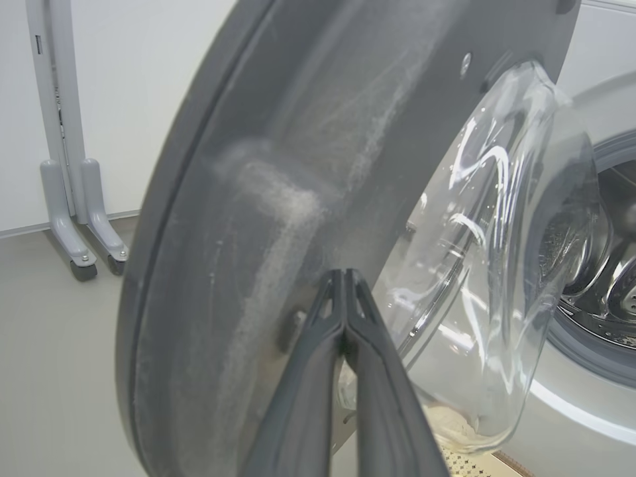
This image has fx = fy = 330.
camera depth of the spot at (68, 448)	48.7 centimetres
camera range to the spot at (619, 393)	39.7 centimetres
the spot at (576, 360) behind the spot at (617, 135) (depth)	10.3 centimetres
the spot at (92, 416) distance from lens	53.1 centimetres
